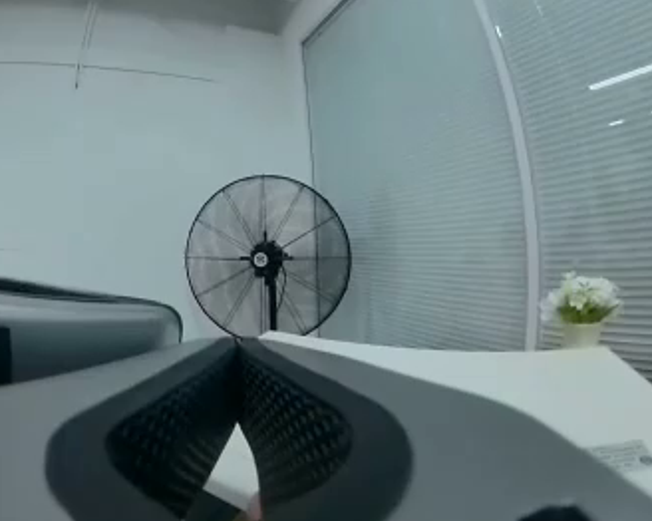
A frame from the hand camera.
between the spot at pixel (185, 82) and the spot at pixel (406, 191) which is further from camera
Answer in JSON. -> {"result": "spot at pixel (185, 82)"}
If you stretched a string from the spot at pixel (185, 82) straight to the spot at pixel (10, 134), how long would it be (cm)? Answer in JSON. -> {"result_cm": 102.0}
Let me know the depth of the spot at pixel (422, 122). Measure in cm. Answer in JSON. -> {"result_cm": 104.0}
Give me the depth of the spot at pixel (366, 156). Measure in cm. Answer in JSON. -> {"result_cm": 129.1}
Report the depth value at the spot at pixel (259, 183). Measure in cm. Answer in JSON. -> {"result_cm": 130.3}
